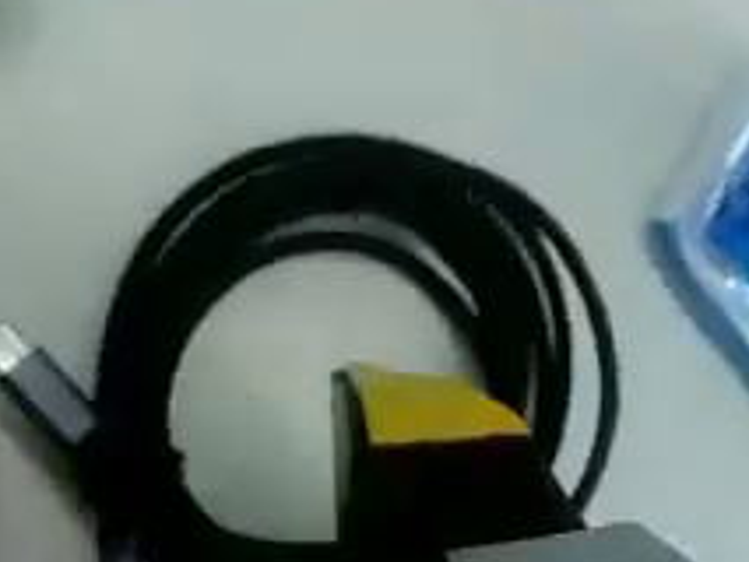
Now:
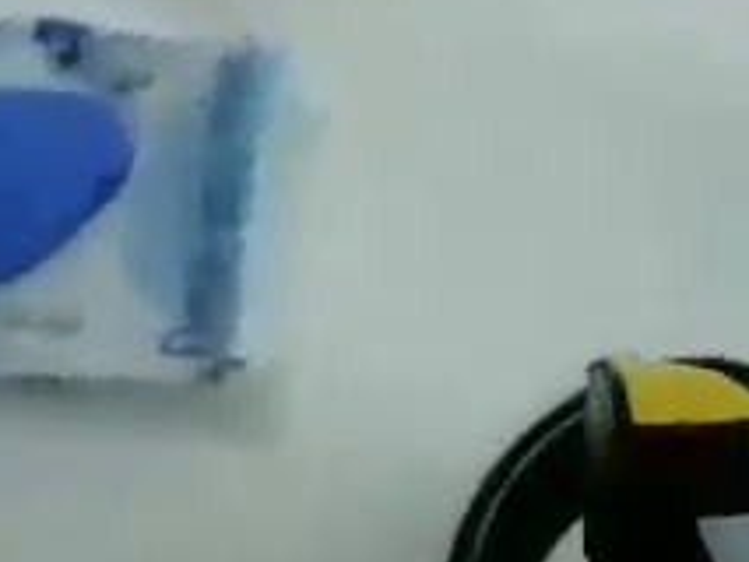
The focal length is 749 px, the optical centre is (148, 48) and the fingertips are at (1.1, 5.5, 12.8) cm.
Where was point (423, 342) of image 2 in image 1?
[188, 28]
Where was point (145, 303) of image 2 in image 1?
out of view
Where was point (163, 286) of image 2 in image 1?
out of view
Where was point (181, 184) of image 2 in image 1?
out of view
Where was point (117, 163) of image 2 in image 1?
out of view
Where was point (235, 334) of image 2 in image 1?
out of view
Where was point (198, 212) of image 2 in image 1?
out of view
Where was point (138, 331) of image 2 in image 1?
out of view
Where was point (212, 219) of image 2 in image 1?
out of view
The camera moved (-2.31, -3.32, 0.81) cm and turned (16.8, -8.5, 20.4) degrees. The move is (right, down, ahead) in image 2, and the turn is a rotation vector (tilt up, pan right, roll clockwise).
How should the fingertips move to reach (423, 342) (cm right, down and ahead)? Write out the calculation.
Match in image 1: (188, 28)
Lens distortion: too large to triangulate
Depth by eye ~ 15.9 cm
Right of the camera ~ 6.5 cm
Down from the camera ~ 7.0 cm
Offset = (right, down, depth) - fingertips = (6.5, 7.0, 15.9) - (1.1, 5.5, 12.8) = (5.4, 1.5, 3.1) cm
Between the fingers? no
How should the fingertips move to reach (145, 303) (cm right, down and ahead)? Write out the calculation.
Match in image 1: out of view, so can't triangulate
Depth by eye ~ 17.4 cm
Right of the camera ~ -0.1 cm
Down from the camera ~ 6.2 cm
Offset = (right, down, depth) - fingertips = (-0.1, 6.2, 17.4) - (1.1, 5.5, 12.8) = (-1.2, 0.7, 4.6) cm
Between the fingers? no
